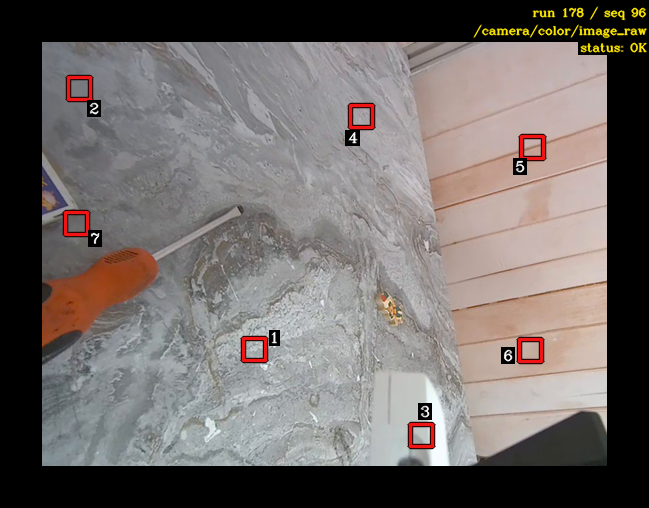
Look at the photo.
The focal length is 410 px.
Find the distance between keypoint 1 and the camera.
31.7 centimetres.
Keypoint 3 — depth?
7.9 centimetres.
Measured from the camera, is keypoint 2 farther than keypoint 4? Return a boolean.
False
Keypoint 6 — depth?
68.9 centimetres.
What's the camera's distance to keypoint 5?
69.2 centimetres.
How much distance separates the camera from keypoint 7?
24.5 centimetres.
